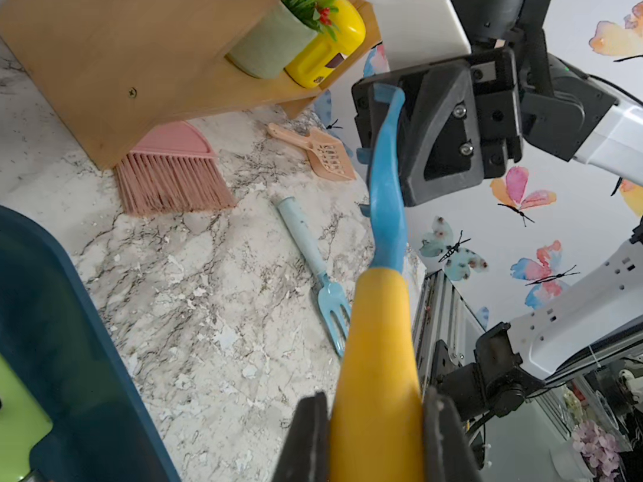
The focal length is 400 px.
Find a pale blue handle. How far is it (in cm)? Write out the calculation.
Location: (287, 207)
Edge pixels: (284, 199), (324, 277)
Size in pixels = √((324 - 284)² + (277 - 199)²) = 88 px
True size ≈ 10.8 cm
Distance from the camera = focal length · true size / size in pixels = 400 · 10.8 / 88 = 49.1 cm
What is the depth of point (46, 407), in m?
0.23
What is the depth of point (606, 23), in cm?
64.2
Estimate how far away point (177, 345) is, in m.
0.33
